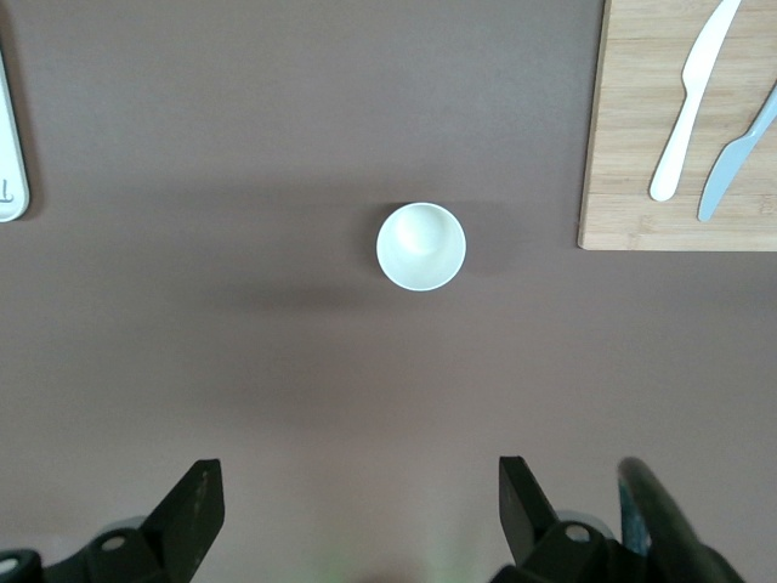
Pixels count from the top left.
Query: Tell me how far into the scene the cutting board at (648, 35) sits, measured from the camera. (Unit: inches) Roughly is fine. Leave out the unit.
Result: 16
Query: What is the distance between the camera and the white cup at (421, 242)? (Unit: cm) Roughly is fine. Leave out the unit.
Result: 47
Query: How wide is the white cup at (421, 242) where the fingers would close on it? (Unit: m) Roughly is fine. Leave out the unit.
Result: 0.08
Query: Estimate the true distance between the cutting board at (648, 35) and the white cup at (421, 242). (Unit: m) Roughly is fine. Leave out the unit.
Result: 0.27
